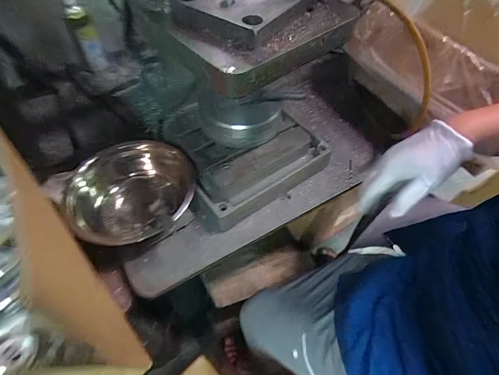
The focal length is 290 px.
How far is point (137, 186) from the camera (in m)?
0.531
